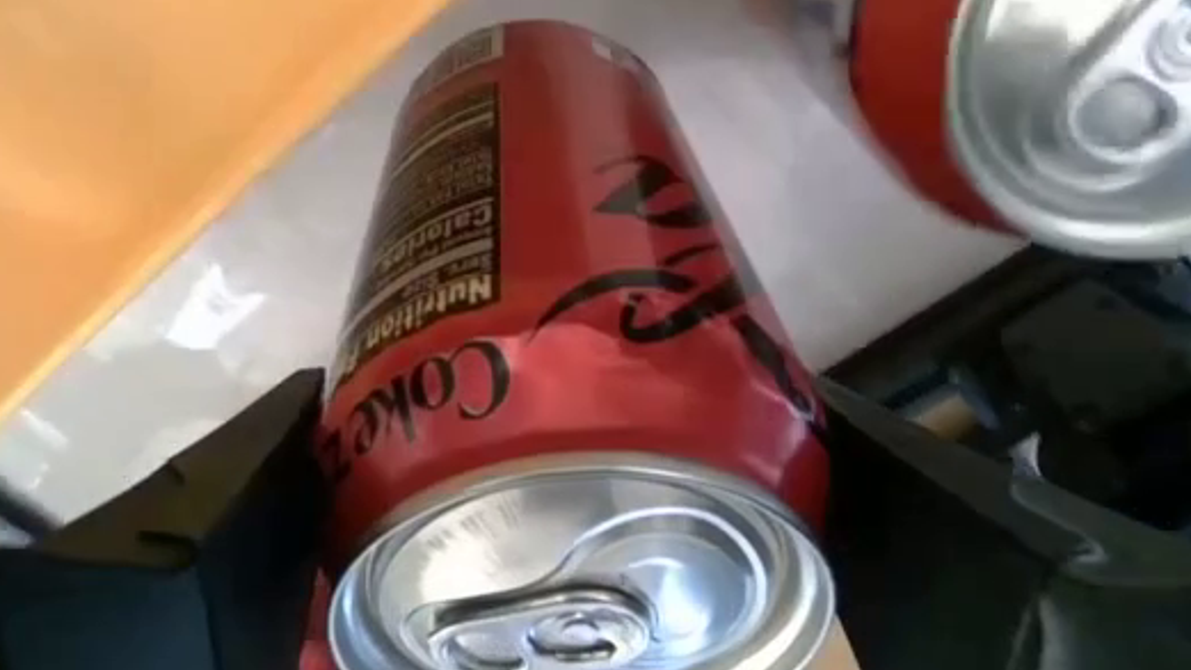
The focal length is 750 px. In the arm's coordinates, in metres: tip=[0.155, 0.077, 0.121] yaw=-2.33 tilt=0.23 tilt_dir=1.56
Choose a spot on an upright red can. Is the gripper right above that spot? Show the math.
Upright red can: pixel (565, 469)
Going straight down, the gripper lands at: (590, 414)
Offset right in the picture ≈ -0.001 m
Offset up in the picture ≈ 0.021 m, after correcting for the viewing angle (in raw pixels, the point is below the landing spot)
Picture right, in the arm's axes = (cos(yaw), sin(yaw)) = (cos(-2.33), sin(-2.33)) = (-0.688, -0.725)
Picture up, in the arm's axes = (-sin(yaw), cos(yaw)) = (0.725, -0.688)
Move = offset right * picture right + offset up * picture up = -0.001 * (-0.688, -0.725) + 0.021 * (0.725, -0.688) = (0.016, -0.014) m
New position = tip + move = (0.155, 0.077) + (0.016, -0.014) = (0.171, 0.063) m
Distance to move = sqrt(0.016^2 + (-0.014)^2) = 0.021 m
Lined up (within 0.02 m)? 0.021 >= 0.02, so no
